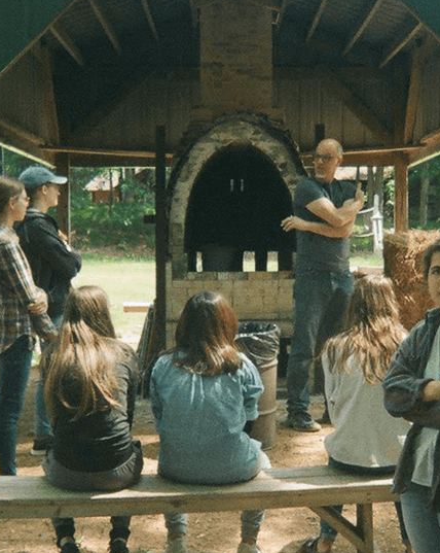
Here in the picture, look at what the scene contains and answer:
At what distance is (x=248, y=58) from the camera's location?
9241 millimetres

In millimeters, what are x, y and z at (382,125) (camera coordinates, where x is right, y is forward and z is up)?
(2113, 12138, 1961)

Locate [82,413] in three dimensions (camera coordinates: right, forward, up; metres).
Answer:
(-0.57, 3.91, -0.56)

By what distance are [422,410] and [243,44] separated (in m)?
6.97

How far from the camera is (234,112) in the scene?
8.79 meters

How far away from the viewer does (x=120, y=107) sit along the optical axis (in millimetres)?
12211

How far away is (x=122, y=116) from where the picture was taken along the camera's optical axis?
1226cm

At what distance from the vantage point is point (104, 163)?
1295cm

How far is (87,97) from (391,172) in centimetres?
2310

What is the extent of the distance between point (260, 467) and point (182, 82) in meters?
8.67

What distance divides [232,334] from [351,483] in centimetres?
82

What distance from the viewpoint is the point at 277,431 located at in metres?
6.76

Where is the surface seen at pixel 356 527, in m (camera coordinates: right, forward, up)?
(0.63, 4.35, -1.16)

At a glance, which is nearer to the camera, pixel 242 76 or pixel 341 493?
pixel 341 493

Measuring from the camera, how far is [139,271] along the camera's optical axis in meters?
23.0

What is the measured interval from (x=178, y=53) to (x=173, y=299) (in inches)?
181

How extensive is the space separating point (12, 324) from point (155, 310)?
410 centimetres

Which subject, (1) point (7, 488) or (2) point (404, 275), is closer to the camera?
(1) point (7, 488)

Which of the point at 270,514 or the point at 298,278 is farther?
the point at 298,278

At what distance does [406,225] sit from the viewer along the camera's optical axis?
1129cm

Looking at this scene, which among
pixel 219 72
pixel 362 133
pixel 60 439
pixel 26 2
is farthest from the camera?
pixel 362 133

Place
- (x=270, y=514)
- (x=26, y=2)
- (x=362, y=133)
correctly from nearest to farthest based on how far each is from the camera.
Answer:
(x=270, y=514)
(x=26, y=2)
(x=362, y=133)

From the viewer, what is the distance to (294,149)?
339 inches
